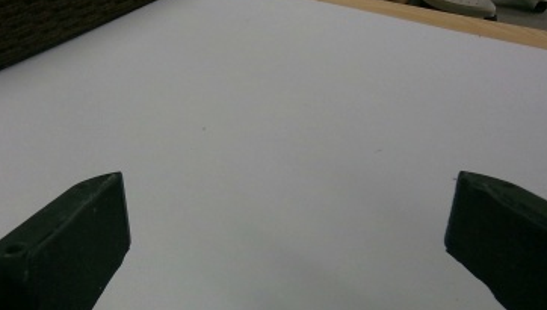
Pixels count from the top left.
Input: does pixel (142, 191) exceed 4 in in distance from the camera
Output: Yes
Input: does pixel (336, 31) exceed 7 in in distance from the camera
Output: Yes
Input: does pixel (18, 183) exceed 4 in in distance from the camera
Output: Yes
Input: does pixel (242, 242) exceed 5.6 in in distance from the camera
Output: Yes
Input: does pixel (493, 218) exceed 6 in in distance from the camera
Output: No
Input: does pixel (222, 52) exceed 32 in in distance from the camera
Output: No
